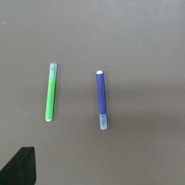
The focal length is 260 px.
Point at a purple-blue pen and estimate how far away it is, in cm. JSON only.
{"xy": [102, 100], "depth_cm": 57.0}
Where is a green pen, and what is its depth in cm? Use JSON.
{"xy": [51, 92], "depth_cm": 57.5}
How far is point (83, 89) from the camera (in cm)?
57.9
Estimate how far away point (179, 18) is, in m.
0.56
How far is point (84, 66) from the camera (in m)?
0.57
